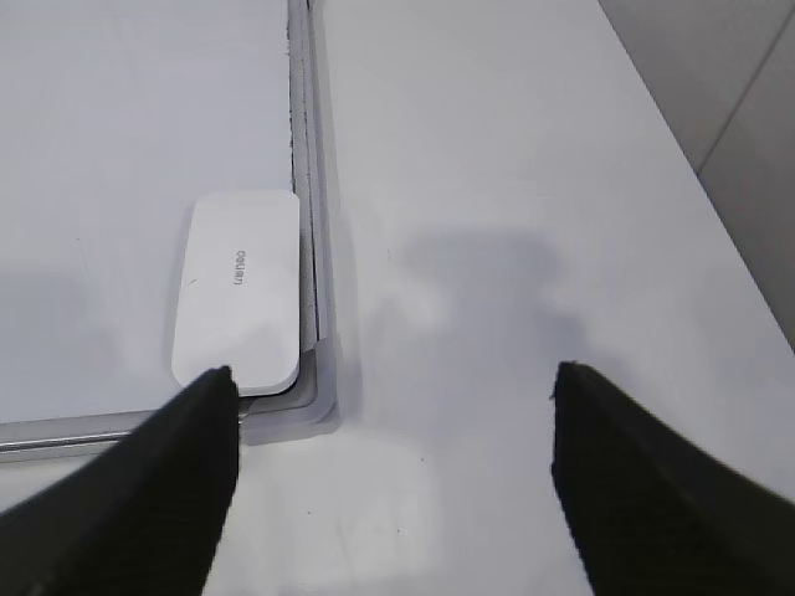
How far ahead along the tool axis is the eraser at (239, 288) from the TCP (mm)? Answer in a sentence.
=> Moving straight along its axis, the tool tip reaches the level of the eraser at (239, 288) after 196 mm.
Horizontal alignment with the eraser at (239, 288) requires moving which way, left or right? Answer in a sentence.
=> With the gripper as reference, the eraser at (239, 288) sits to the left.
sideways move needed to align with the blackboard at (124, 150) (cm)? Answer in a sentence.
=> Seen from the wrist camera, the blackboard at (124, 150) is offset from the fingertips by 18.2 cm to the left.
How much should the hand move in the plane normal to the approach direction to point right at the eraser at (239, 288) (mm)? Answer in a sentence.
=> The sideways and vertical offset from the gripper's axis to the eraser at (239, 288) is 79 mm to the left and 68 mm down.
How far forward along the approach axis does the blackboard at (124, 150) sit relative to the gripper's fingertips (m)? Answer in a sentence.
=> Only counting the approach direction, the blackboard at (124, 150) is forward of the fingertip plane by 0.331 m.
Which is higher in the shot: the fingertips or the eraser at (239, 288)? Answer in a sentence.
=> In the shot, the eraser at (239, 288) appears higher than the fingertips.
